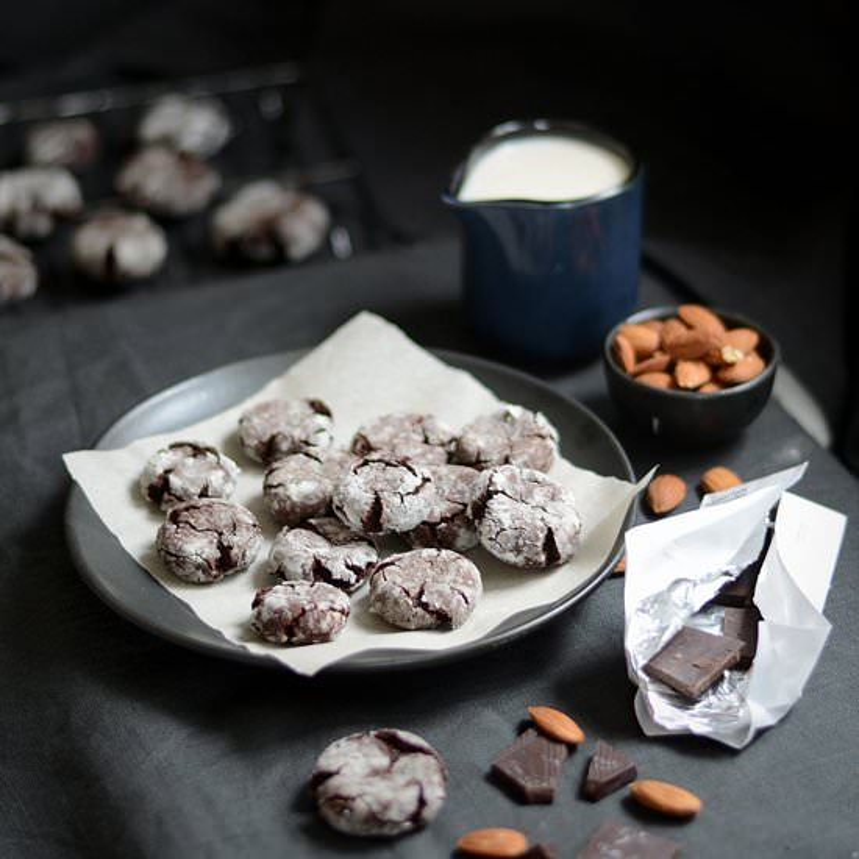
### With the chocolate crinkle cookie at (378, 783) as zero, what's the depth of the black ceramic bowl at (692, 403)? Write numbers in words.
fourteen centimetres

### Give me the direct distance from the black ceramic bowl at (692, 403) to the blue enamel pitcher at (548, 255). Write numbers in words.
ten centimetres

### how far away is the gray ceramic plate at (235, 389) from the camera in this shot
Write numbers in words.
eighty-four centimetres

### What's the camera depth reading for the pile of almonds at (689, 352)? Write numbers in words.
eighty-two centimetres

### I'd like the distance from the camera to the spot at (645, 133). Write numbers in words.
one hundred fourteen centimetres

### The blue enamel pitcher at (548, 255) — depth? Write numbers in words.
eighty-seven centimetres

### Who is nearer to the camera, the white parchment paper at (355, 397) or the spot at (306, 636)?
the spot at (306, 636)

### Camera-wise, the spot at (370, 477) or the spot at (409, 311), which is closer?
the spot at (370, 477)

